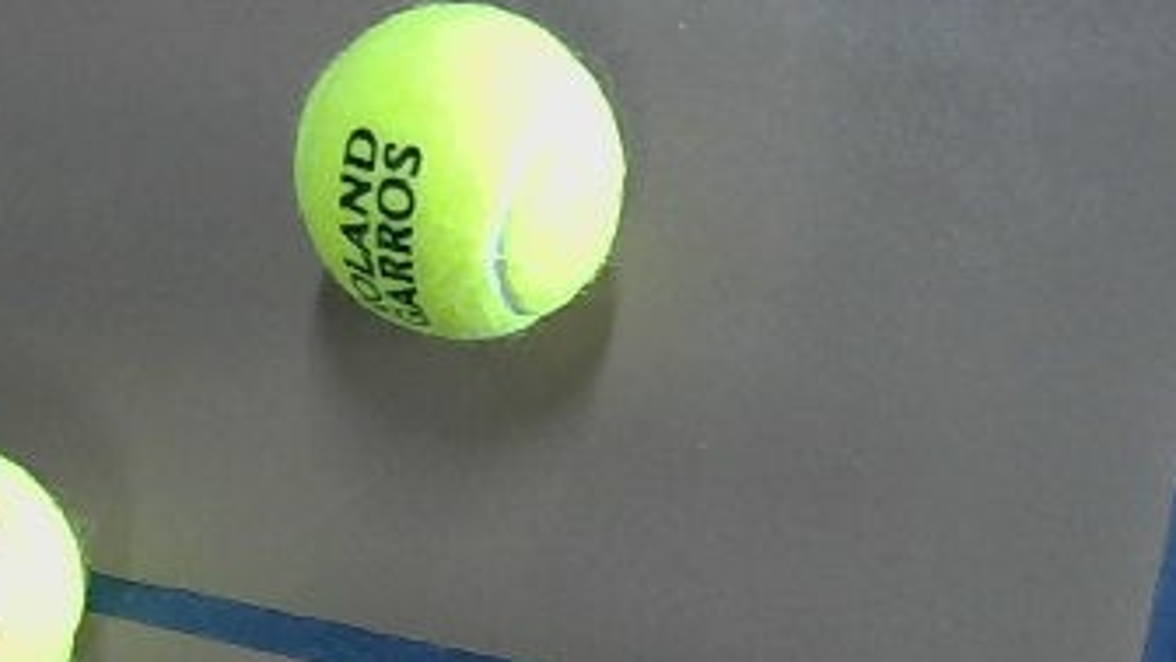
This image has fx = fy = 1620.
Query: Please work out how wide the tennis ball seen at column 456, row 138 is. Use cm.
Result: About 6.5 cm
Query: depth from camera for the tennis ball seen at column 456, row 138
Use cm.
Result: About 30.8 cm
